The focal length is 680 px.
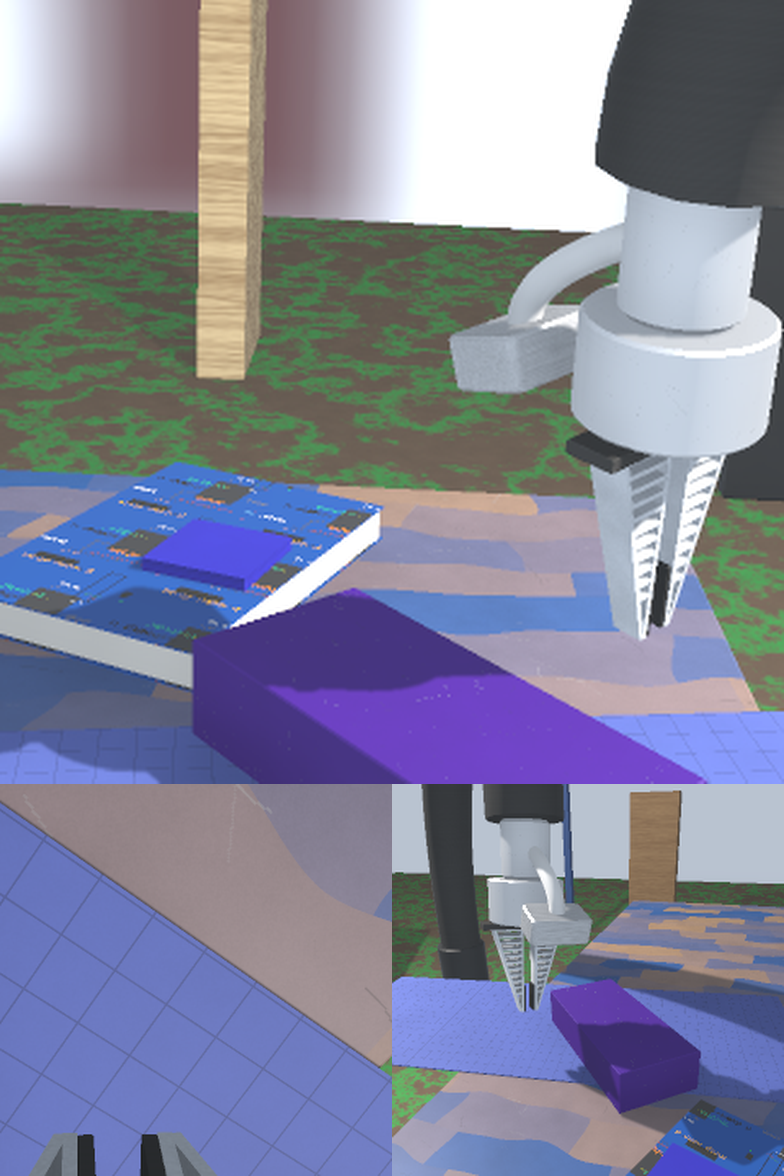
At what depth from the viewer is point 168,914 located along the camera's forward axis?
16.3cm

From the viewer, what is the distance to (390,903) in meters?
0.179

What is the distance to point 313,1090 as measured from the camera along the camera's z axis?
18.4 cm

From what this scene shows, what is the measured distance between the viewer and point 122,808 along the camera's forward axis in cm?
15.4
